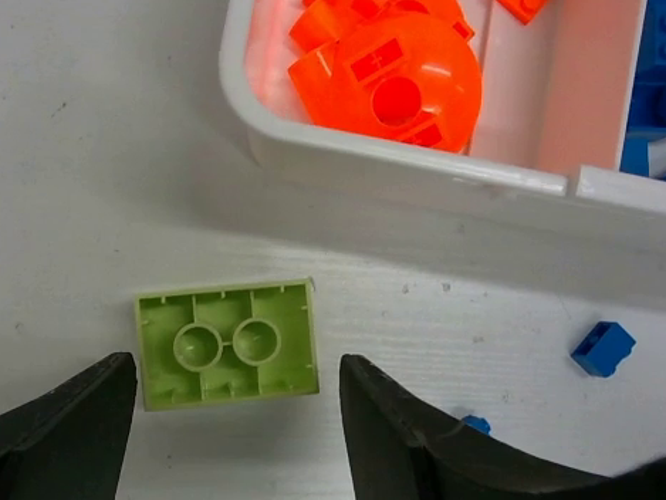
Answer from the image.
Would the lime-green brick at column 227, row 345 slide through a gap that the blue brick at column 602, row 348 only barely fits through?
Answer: No.
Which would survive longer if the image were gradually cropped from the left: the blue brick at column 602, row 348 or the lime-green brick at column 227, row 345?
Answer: The blue brick.
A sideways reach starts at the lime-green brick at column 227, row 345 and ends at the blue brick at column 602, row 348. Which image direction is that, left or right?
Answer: Right.
